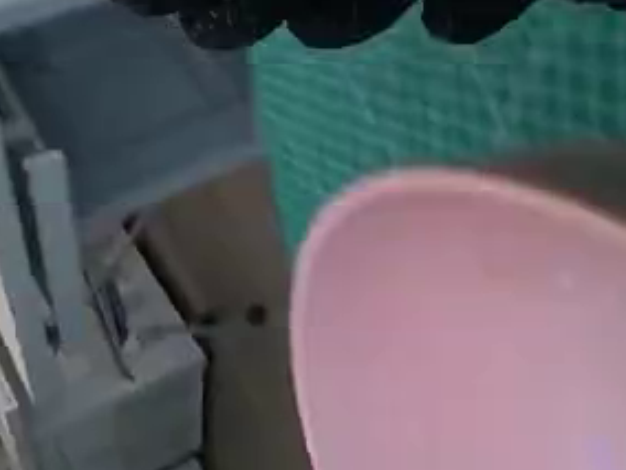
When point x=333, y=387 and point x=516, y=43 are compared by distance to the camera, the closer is point x=333, y=387.
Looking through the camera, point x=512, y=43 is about 31.9 cm away.
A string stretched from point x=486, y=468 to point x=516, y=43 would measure 16.9 cm.
